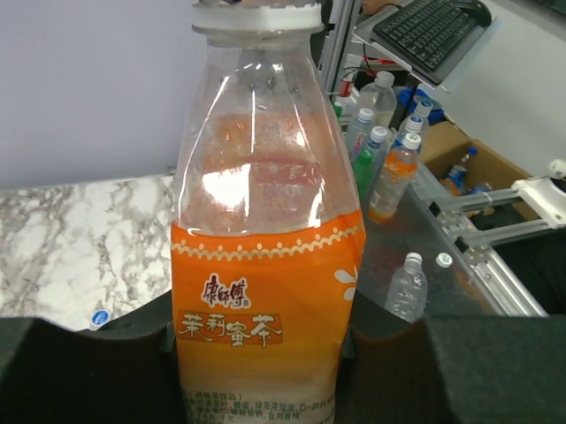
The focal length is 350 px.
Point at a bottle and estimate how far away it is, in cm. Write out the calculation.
Location: (405, 300)
Endpoints: (391, 282), (426, 291)
Size in the image = √((426 − 391)² + (291 − 282)²) = 36 px
Real size ≈ 6.6 cm
Distance = focal length × real size / size in the image = 350 × 6.6 / 36 = 64.2 cm
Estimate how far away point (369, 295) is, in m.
0.669
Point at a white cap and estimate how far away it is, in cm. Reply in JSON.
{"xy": [411, 141], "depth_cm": 65.1}
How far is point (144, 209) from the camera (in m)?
0.736
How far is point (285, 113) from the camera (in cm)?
7.6
